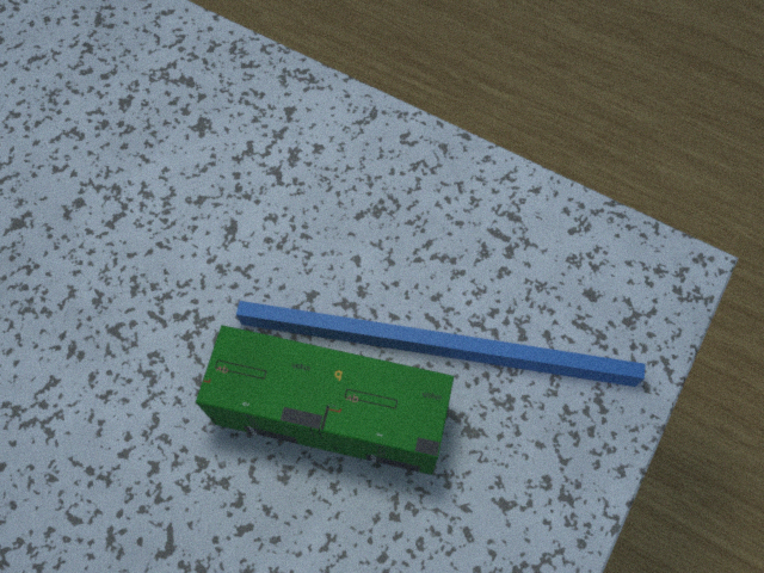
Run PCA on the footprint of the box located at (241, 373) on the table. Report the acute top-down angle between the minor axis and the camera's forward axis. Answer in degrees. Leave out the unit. 13
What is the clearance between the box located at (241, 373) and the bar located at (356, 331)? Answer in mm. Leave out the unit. 23
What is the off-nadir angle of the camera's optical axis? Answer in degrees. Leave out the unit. 23
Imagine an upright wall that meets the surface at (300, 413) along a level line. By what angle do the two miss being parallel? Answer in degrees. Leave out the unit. 90
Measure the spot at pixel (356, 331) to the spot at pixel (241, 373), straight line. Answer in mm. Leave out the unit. 92
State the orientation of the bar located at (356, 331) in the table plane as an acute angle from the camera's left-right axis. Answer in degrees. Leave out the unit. 9
